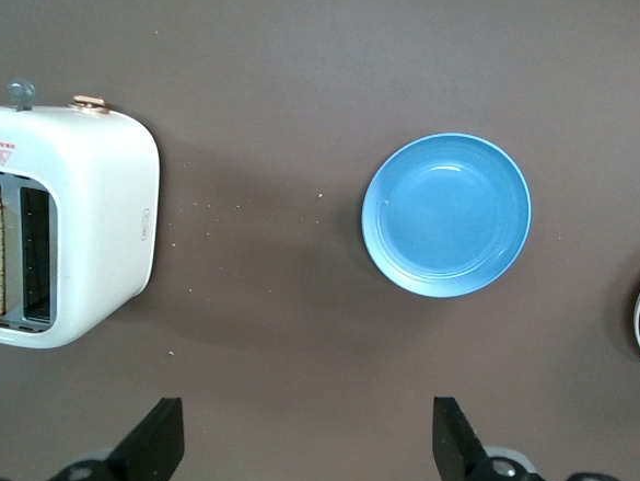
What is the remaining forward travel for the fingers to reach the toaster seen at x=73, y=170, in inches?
Roughly 8.0 inches.

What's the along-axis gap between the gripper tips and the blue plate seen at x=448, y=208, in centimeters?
Close to 36.1 centimeters.

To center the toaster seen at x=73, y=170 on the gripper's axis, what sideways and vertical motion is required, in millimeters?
The sideways and vertical offset from the gripper's axis to the toaster seen at x=73, y=170 is 213 millimeters left and 109 millimeters up.

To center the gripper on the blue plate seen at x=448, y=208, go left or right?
Going by the photo, right.

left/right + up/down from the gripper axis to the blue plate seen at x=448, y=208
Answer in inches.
It's 5.7 inches right and 3.0 inches up in the gripper's frame.

